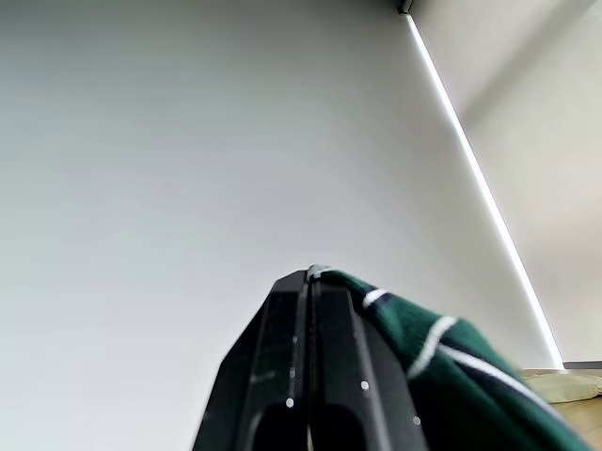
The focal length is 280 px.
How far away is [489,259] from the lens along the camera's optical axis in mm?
891

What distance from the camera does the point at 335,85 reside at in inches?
34.79

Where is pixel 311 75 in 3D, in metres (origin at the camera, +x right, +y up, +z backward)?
(0.016, 0.511, -0.867)

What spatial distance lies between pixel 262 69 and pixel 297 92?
0.119 m

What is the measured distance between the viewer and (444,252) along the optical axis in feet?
2.711

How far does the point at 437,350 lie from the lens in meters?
0.065

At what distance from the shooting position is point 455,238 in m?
0.862

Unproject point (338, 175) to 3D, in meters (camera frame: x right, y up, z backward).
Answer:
(0.088, 0.191, -0.791)

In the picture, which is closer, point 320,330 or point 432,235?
point 320,330

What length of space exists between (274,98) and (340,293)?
85.3 centimetres

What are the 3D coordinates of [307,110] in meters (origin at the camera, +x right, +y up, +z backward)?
(0.002, 0.386, -0.824)

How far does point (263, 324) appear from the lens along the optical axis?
0.067m

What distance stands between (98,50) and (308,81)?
593 mm

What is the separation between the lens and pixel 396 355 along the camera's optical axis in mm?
64

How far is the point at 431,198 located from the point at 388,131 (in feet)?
0.830

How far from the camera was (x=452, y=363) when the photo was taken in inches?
2.51

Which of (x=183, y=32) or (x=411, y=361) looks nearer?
(x=411, y=361)

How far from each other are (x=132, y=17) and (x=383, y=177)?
84.9 cm

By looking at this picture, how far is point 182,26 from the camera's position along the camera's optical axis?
81.1 cm

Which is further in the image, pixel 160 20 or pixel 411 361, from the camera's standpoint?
pixel 160 20
